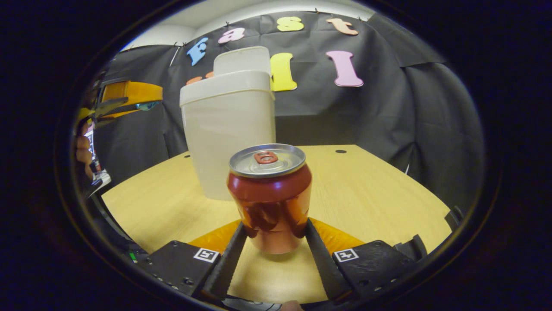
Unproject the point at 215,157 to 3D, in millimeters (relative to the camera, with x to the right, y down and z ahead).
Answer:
(-126, -4, 259)

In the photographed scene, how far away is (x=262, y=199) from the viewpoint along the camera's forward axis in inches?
3.32

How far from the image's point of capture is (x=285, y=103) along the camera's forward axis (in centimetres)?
67.7

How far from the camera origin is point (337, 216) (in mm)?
215

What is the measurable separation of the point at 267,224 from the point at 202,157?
231 mm

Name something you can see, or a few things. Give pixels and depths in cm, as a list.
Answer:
- bin (228,134): 23.9 cm
- red pop can (269,196): 8.4 cm
- wooden table (371,194): 25.4 cm

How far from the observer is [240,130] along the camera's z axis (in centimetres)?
23.9

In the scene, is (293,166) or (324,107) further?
(324,107)

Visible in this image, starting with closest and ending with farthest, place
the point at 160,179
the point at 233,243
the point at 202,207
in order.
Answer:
the point at 233,243 < the point at 202,207 < the point at 160,179

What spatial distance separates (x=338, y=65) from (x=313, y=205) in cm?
77.0

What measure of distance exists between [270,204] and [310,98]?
702mm

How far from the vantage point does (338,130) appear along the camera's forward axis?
0.678 m

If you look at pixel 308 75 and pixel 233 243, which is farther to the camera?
pixel 308 75

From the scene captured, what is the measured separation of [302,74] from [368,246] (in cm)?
80.3

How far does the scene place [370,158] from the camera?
47.6cm

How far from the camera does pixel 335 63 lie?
20.31 inches

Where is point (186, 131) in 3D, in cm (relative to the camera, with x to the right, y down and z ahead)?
(-19.3, -6.7, 23.8)

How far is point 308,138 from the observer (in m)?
0.728
